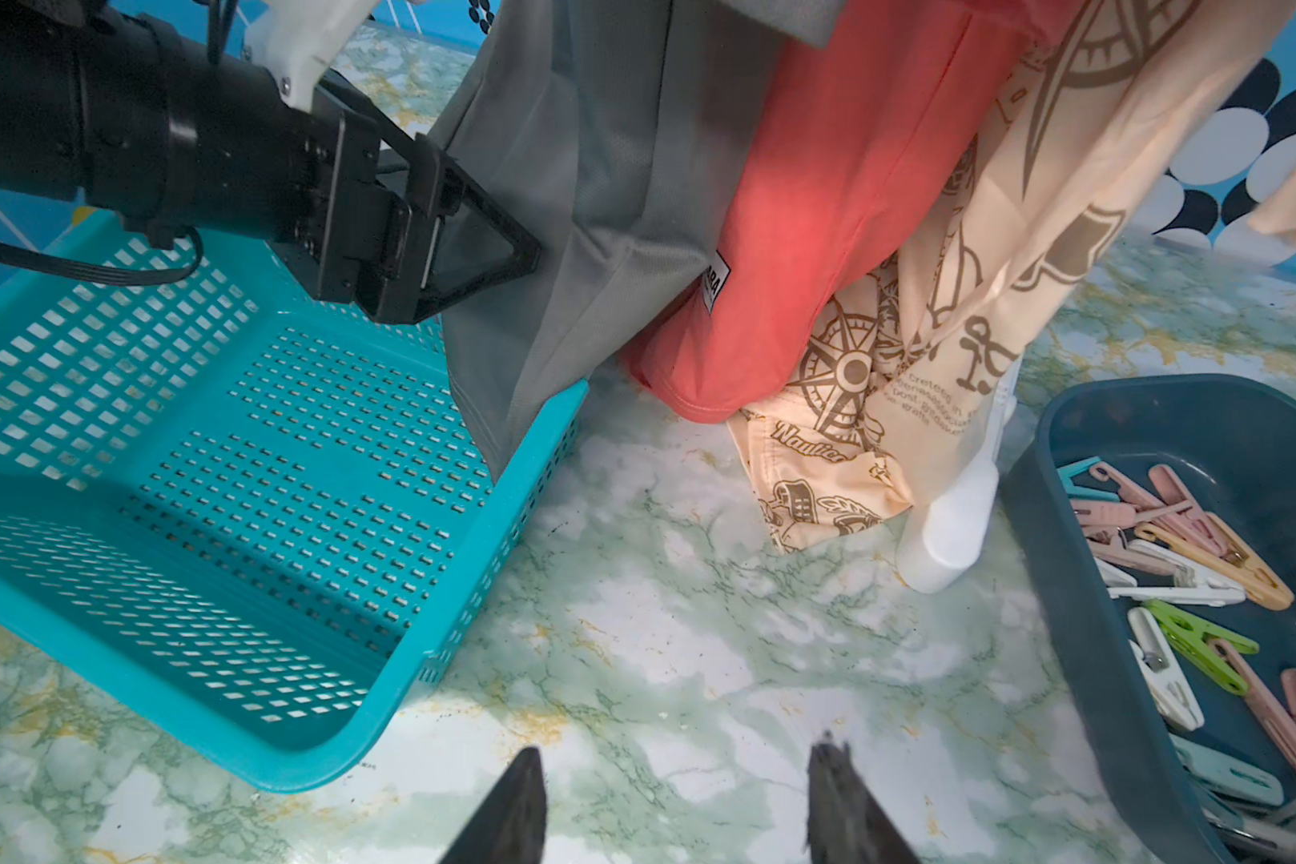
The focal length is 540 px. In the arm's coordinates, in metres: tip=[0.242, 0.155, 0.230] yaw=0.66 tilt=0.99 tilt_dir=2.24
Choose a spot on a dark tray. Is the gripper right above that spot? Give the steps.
Dark tray: at (1253, 452)
Spot straight below the gripper: (663, 796)
Gap right in the picture ≈ 0.359 m
Gap up in the picture ≈ 0.175 m
Picture right, in the arm's axes = (cos(yaw), sin(yaw)) = (cos(0.66), sin(0.66)) = (0.790, 0.613)
Picture up, in the arm's axes = (-sin(yaw), cos(yaw)) = (-0.613, 0.790)
Move = gap right × picture right + gap up × picture up = 0.359 × (0.790, 0.613) + 0.175 × (-0.613, 0.790) = (0.176, 0.358) m
Goal = tip + move = (0.242, 0.155) + (0.176, 0.358) = (0.418, 0.513) m
Length of the move = √(0.176² + 0.358²) = 0.399 m
Lined up (within 0.02 m)? 0.399 ≥ 0.02, so no
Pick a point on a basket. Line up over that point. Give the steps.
Basket: at (185, 472)
Spot straight below the gripper: (663, 796)
Gap right in the picture ≈ -0.335 m
Gap up in the picture ≈ 0.178 m
Picture right, in the arm's axes = (cos(yaw), sin(yaw)) = (cos(0.66), sin(0.66)) = (0.790, 0.613)
Picture up, in the arm's axes = (-sin(yaw), cos(yaw)) = (-0.613, 0.790)
Move = gap right × picture right + gap up × picture up = -0.335 × (0.790, 0.613) + 0.178 × (-0.613, 0.790) = (-0.374, -0.065) m
Goal = tip + move = (0.242, 0.155) + (-0.374, -0.065) = (-0.132, 0.090) m
Length of the move = √((-0.374)² + (-0.065)²) = 0.380 m
Already lined up (within 0.02 m)? 0.380 ≥ 0.02, so no
